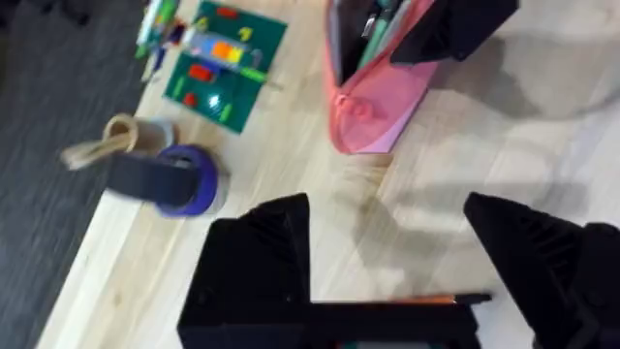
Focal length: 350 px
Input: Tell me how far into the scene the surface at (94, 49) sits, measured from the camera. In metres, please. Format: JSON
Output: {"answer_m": 2.014}
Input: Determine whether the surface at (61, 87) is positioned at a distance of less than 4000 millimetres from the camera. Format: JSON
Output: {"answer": true}
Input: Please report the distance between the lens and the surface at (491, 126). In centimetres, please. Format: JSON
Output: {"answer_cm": 35.3}
